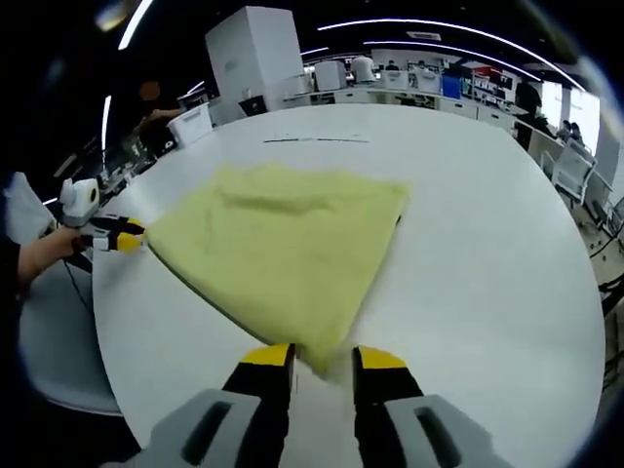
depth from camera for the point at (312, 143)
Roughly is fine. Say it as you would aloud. three hundred ninety-seven millimetres
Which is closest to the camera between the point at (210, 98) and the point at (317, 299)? the point at (317, 299)
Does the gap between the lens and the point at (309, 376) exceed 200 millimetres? nope
